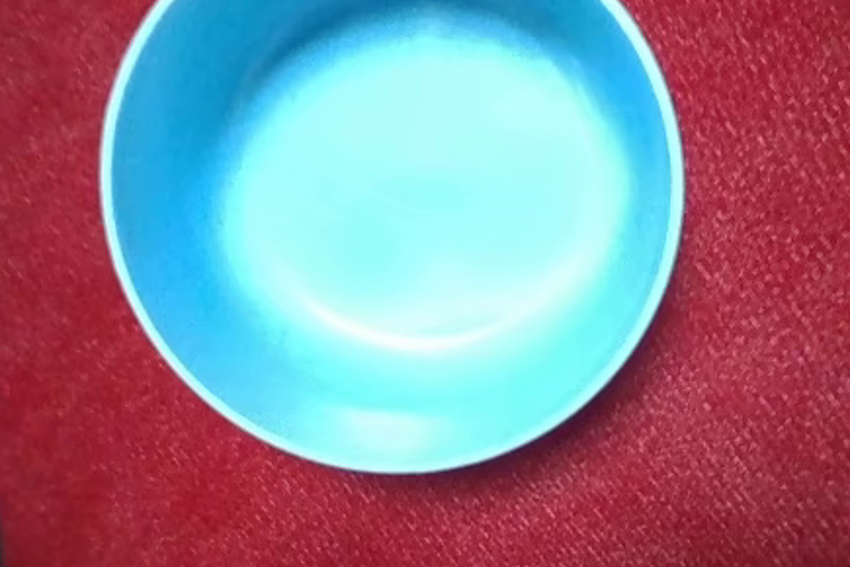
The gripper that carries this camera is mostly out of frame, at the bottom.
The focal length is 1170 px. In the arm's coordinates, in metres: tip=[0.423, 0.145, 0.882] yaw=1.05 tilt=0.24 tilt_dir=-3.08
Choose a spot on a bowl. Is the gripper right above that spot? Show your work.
Bowl: at (391, 180)
Going straight down, the gripper lands at: (522, 264)
Offset right in the picture ~ -0.031 m
Offset up in the picture ~ 0.020 m
Picture right, in the arm's axes = (cos(yaw), sin(yaw)) = (cos(1.05), sin(1.05)) = (0.498, 0.867)
Picture up, in the arm's axes = (-sin(yaw), cos(yaw)) = (-0.867, 0.498)
Move = offset right * picture right + offset up * picture up = -0.031 * (0.498, 0.867) + 0.020 * (-0.867, 0.498) = (-0.033, -0.017) m
Target = tip + move = (0.423, 0.145) + (-0.033, -0.017) = (0.390, 0.128) m
Length of the move = sqrt((-0.033)**2 + (-0.017)**2) = 0.037 m
Lined up (within 0.02 m)? 0.037 >= 0.02, so no
